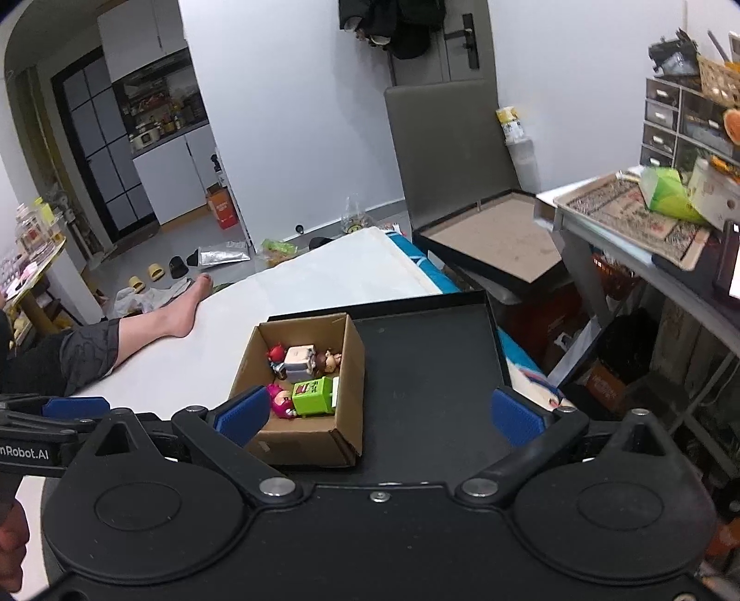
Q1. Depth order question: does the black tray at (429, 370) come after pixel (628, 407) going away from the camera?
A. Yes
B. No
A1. B

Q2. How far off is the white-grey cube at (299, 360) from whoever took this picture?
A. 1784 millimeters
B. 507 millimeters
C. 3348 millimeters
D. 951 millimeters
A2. B

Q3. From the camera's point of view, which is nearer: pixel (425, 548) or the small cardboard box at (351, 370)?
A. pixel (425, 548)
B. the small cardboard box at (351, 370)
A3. A

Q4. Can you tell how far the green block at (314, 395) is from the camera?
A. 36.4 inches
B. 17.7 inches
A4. B

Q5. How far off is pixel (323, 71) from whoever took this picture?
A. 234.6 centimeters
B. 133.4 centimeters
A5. B

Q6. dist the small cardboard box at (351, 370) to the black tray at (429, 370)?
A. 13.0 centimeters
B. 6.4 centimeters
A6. A

